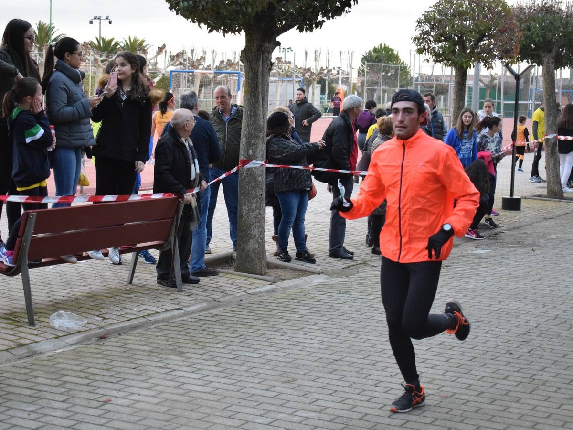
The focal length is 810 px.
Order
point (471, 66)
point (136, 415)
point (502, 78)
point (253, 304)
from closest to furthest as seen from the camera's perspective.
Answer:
point (136, 415)
point (253, 304)
point (471, 66)
point (502, 78)

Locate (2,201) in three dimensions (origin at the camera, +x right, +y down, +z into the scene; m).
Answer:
(-2.65, -0.13, 7.52)

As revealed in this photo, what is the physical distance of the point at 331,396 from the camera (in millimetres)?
5091

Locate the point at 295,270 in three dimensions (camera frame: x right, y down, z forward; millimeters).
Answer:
(106, 627, 9206)

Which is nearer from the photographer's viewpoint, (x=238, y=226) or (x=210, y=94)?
(x=238, y=226)

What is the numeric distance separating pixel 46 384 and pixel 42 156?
2.76 metres

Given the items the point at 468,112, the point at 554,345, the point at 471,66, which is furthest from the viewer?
the point at 471,66

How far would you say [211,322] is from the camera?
271 inches

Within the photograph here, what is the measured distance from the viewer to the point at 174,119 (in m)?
7.71

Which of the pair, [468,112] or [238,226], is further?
[468,112]

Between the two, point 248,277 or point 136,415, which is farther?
point 248,277

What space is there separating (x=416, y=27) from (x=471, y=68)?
1.36 m

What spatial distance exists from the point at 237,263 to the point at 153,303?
171 cm

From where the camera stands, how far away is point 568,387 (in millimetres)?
5343

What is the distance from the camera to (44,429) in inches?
175

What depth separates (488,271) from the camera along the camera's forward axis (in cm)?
937

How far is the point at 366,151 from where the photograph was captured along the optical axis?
1073cm

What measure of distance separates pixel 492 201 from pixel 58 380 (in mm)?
8487

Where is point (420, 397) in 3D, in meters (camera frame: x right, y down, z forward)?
(0.81, 1.10, 4.90)

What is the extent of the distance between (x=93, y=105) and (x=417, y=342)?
3.94 meters

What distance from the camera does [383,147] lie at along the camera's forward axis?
500cm

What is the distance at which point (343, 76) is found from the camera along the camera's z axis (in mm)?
74405

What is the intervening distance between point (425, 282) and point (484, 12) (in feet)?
34.3
